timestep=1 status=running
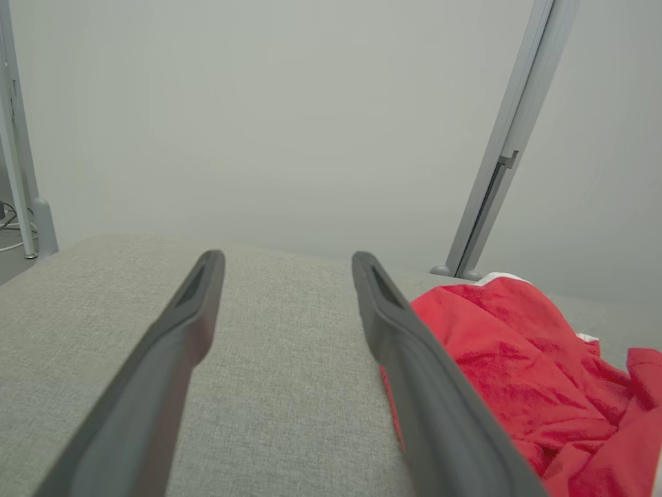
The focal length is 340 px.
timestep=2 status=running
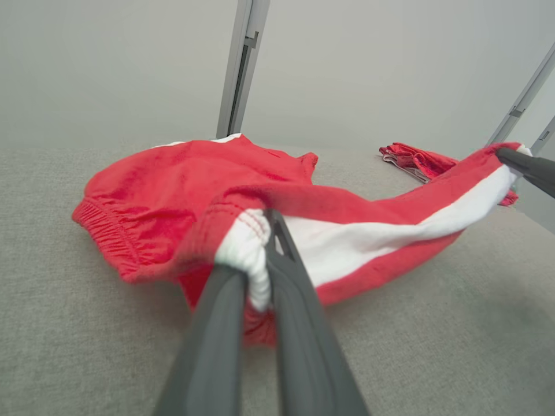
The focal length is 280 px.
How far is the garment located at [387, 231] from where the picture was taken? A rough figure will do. 15 cm
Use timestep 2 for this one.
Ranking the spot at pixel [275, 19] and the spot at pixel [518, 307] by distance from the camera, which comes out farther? the spot at pixel [275, 19]
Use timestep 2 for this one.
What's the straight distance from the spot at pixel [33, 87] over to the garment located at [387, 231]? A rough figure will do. 71 cm
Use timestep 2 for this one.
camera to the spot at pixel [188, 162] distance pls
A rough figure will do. 29 cm
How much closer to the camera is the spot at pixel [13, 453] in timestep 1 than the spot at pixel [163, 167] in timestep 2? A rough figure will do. 10 cm
